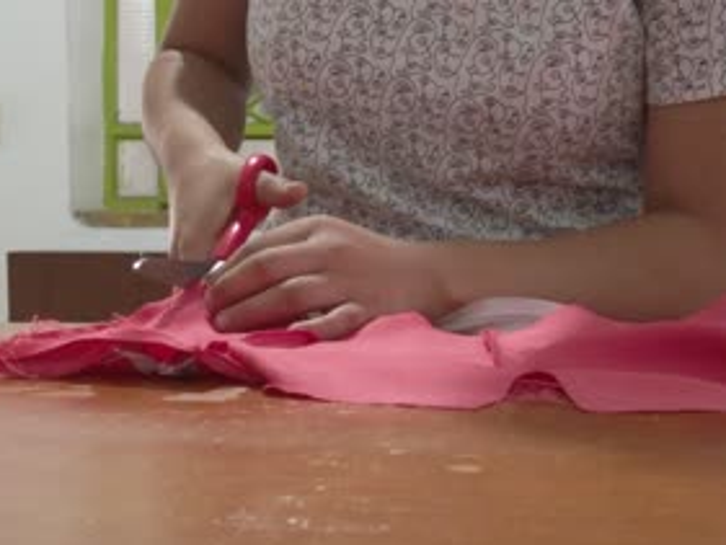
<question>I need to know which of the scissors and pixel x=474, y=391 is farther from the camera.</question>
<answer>The scissors.</answer>
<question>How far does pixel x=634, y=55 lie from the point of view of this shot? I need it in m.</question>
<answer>About 1.44 m.</answer>
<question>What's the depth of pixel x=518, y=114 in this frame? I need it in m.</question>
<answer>About 1.46 m.</answer>
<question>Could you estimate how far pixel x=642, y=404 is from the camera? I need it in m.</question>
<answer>About 1.14 m.</answer>
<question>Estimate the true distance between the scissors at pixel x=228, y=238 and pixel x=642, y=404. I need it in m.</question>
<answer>About 0.38 m.</answer>
